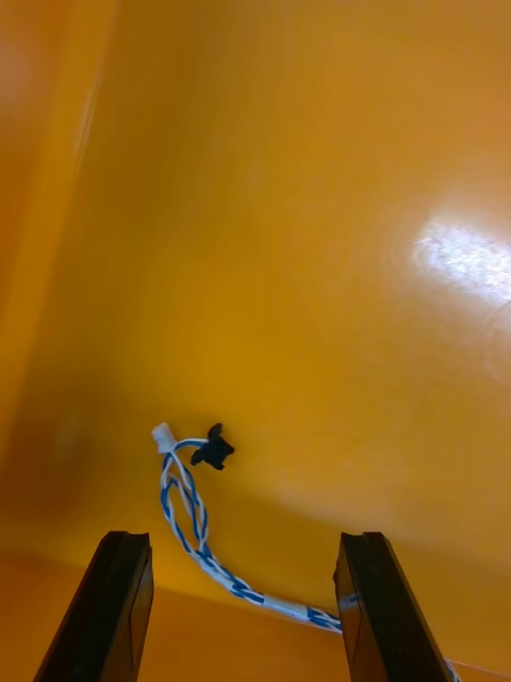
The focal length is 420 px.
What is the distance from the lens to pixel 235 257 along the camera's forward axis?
128 millimetres

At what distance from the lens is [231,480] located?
0.147m

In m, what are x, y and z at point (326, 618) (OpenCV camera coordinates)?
(0.031, 0.108, 0.162)

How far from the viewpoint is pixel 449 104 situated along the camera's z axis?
0.120 m

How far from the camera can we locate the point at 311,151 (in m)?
0.122

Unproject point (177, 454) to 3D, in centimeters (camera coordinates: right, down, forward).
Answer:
(-2.4, 3.9, 14.3)

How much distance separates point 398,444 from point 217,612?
93mm

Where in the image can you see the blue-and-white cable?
(185, 501)

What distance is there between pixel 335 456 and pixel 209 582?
0.225 feet

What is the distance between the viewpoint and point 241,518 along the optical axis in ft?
0.494

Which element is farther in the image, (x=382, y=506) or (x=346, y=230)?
(x=382, y=506)

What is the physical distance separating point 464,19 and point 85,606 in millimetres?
169

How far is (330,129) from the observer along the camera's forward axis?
0.395 feet

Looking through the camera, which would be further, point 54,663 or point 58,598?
point 58,598

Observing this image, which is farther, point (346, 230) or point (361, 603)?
point (346, 230)

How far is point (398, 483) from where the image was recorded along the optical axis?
15.0 centimetres

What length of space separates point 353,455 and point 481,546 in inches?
2.57

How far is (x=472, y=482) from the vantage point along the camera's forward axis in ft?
0.495
